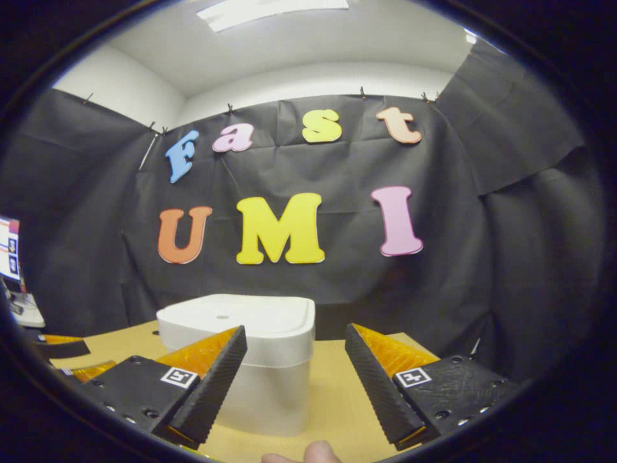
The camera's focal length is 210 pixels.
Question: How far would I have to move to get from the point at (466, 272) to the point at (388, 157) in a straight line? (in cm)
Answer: 63.3 cm

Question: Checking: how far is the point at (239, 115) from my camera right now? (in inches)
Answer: 37.6 in

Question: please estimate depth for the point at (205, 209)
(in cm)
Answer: 85.4 cm

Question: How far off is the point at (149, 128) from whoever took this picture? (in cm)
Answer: 95.4 cm

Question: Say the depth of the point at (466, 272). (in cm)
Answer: 62.3 cm

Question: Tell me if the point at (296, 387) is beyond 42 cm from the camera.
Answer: Nope

